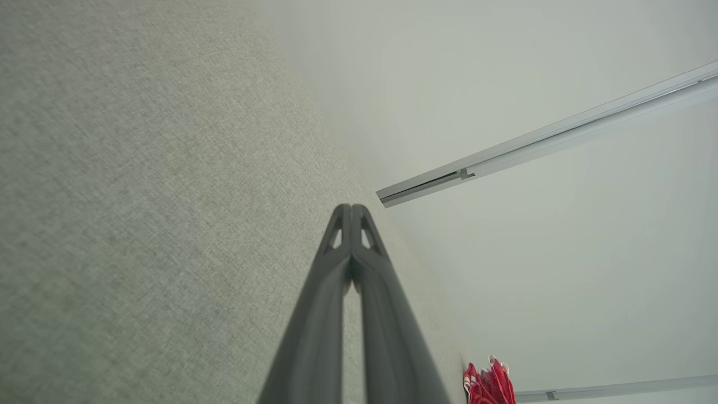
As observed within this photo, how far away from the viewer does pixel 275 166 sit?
0.238 m

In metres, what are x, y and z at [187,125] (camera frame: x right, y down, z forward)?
(-0.113, -0.044, 0.179)

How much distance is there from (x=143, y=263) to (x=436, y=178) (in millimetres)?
695

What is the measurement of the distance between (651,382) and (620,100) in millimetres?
1078

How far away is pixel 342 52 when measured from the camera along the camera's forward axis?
24.53 inches

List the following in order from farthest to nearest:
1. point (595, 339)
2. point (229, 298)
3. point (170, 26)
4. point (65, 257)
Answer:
point (595, 339) > point (170, 26) > point (229, 298) > point (65, 257)

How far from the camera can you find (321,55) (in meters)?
0.634

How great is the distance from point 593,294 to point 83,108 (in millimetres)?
1170

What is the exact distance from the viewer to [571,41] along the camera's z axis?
0.531 m

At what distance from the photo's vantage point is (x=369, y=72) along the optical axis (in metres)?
0.633

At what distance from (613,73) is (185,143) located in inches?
30.04

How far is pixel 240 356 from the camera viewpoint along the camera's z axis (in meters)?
0.156

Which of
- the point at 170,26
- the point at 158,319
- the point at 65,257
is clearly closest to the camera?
the point at 65,257

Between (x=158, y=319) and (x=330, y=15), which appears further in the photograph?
(x=330, y=15)

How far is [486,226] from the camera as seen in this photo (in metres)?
0.787

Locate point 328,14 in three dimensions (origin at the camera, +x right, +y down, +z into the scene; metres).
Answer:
(-0.065, -0.387, 0.589)

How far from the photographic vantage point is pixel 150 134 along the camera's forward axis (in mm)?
156

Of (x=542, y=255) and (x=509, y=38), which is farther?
(x=542, y=255)

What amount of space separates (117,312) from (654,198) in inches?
38.87

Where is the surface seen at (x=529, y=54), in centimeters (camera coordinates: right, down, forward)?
(35.1, -28.7, 55.6)

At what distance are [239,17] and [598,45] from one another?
0.656m

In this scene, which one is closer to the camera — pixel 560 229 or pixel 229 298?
pixel 229 298

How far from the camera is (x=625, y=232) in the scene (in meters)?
0.703
